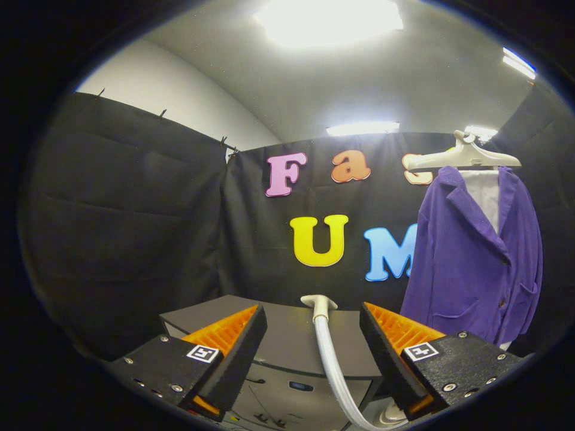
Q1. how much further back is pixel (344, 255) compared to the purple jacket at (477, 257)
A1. 683 mm

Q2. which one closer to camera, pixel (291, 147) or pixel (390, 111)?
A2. pixel (291, 147)

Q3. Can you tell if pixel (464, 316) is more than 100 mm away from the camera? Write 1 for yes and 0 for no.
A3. 1

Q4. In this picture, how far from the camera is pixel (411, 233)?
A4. 833 mm

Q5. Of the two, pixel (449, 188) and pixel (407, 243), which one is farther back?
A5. pixel (407, 243)

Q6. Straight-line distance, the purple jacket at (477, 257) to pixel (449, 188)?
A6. 189 mm

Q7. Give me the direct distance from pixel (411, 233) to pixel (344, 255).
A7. 366 mm

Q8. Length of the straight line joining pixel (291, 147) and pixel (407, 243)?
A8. 982 mm

